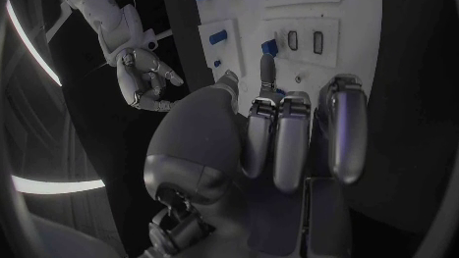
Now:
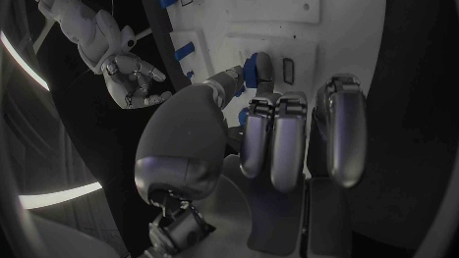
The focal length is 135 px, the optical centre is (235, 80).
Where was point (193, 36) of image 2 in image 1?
[227, 24]
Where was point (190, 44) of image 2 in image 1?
[223, 32]
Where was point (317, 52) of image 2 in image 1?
[340, 26]
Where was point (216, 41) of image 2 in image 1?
[251, 28]
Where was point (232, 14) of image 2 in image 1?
[270, 1]
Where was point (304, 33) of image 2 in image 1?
[329, 12]
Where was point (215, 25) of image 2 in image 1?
[252, 12]
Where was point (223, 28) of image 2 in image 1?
[260, 15]
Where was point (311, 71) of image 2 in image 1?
[336, 41]
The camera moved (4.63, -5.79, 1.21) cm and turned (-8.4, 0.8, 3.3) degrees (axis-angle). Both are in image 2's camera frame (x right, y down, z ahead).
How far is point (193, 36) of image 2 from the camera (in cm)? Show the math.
Same point in image 1: (227, 24)
Lens distortion: too large to triangulate
Depth ≈ 21.3 cm
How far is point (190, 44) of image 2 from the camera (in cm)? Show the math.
Same point in image 1: (223, 32)
Lens distortion: too large to triangulate
Depth ≈ 21.9 cm
